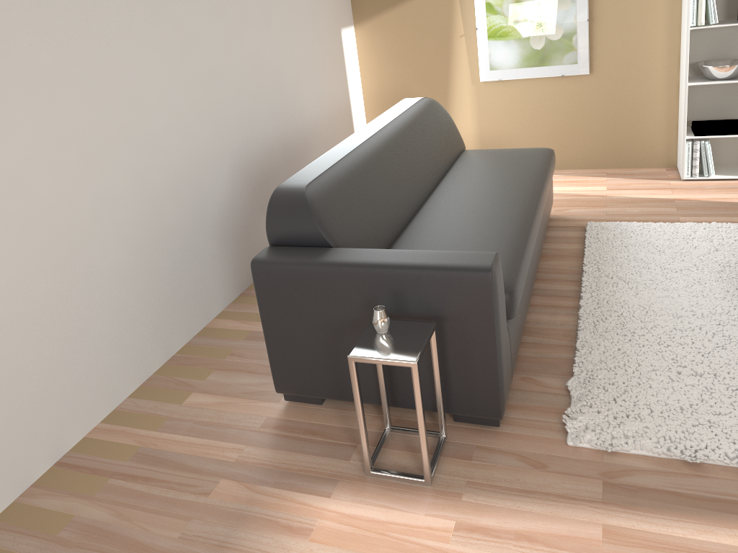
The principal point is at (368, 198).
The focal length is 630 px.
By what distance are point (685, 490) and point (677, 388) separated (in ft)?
1.55

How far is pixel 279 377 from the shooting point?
2501mm

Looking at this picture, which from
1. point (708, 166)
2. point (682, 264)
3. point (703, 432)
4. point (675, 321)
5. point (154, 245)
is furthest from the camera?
point (708, 166)

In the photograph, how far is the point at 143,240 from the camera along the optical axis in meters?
2.87

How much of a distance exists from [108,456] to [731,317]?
2599 mm

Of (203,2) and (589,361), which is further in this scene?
(203,2)

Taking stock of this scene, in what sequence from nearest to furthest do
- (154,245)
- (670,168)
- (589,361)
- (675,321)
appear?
(589,361)
(675,321)
(154,245)
(670,168)

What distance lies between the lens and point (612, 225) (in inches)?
149

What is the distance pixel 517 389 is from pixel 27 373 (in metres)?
1.83

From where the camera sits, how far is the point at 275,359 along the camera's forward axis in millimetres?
2475

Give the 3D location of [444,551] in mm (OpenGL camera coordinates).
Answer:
(216, -1016, -1823)

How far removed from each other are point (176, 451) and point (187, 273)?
38.9 inches

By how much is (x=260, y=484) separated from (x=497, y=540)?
0.81 m

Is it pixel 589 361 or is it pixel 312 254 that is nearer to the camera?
pixel 312 254

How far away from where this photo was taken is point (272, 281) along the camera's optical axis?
235 cm

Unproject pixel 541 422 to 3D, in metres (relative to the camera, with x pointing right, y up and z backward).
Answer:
(0.62, -0.81, -2.29)

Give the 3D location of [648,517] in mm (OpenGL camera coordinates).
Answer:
(815, -930, -1845)

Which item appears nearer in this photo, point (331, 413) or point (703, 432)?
point (703, 432)

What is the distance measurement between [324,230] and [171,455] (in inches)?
39.9

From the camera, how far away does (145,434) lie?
2.50m

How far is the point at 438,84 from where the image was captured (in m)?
5.15

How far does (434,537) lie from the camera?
187 cm

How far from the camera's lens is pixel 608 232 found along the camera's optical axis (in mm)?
3699
